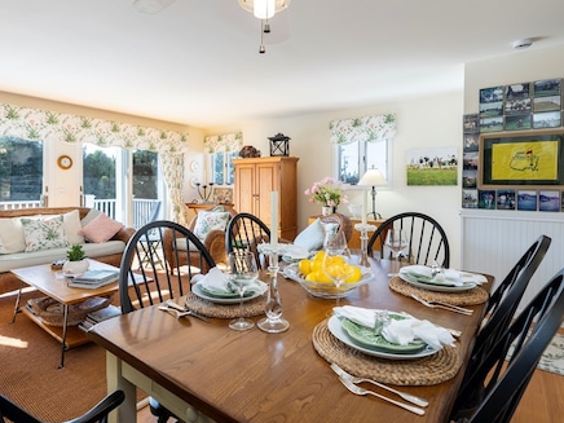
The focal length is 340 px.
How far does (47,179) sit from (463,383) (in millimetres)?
5150

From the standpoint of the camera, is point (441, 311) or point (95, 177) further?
point (95, 177)

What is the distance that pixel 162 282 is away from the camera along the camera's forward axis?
384cm

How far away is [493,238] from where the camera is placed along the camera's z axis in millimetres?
3300

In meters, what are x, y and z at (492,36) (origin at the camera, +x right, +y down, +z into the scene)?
(1.60, -1.35, 2.71)

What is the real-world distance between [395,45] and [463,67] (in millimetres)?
977

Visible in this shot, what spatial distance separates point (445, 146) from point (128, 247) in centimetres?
411

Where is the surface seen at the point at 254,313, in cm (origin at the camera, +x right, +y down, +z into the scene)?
(-10, 33, 116)

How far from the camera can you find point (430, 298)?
1.40m

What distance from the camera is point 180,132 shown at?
238 inches

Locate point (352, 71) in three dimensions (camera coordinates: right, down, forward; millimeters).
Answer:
(693, -1414, 3439)

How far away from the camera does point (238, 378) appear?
0.82m

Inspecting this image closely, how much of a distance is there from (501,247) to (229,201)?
4.23 meters

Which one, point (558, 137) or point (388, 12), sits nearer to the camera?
point (388, 12)

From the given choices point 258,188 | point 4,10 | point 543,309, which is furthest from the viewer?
point 258,188

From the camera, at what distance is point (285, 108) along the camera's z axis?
4.94 m

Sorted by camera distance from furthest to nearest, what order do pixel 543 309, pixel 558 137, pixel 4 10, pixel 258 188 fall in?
pixel 258 188
pixel 558 137
pixel 4 10
pixel 543 309

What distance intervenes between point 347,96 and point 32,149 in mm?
4228

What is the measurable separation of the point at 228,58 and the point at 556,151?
112 inches

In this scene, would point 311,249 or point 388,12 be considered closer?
point 388,12

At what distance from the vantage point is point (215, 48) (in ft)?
8.98

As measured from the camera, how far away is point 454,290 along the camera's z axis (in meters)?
1.44

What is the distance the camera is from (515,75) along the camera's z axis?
3104 millimetres
